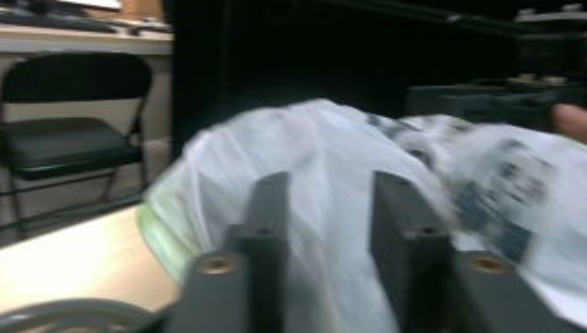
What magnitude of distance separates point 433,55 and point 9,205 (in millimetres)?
1707

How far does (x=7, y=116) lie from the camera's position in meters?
1.37

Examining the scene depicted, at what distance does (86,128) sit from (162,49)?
20.22 inches

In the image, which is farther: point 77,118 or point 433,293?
point 77,118

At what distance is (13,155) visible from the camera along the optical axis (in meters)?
1.18

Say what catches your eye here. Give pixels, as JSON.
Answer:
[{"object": "bag", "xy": [326, 135]}]

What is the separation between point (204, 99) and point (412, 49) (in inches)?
34.61

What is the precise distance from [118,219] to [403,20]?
110.4 cm

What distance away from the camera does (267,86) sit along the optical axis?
1708mm

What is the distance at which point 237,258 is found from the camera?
0.07 meters

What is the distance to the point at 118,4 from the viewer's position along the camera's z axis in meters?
1.82

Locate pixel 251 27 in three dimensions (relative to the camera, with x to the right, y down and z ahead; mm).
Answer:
(-185, -612, 1694)

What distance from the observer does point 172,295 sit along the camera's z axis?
46.1 centimetres

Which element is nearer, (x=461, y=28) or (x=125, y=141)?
(x=461, y=28)

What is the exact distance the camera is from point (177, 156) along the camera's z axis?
5.581ft

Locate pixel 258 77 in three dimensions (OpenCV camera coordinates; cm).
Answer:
(-15.7, -39.5, 172.1)

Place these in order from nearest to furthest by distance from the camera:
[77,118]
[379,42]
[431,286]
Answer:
[431,286], [379,42], [77,118]

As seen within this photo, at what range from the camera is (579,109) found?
28.6cm
